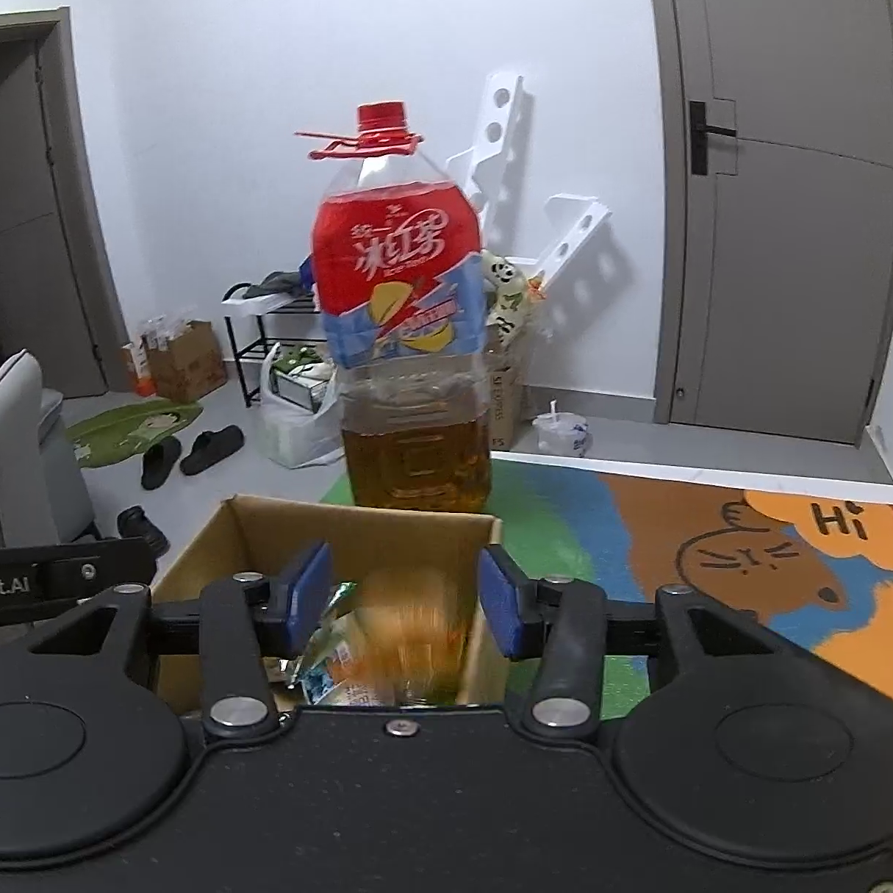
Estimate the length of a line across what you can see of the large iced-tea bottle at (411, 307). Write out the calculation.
Physical span: about 9.9 cm
Endpoints: (322, 314), (484, 303)
Span in the image = sqrt((484 - 322)^2 + (314 - 303)^2) = 162 px
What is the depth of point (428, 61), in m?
1.499
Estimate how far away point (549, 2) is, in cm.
126.3
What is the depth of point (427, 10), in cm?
140.3
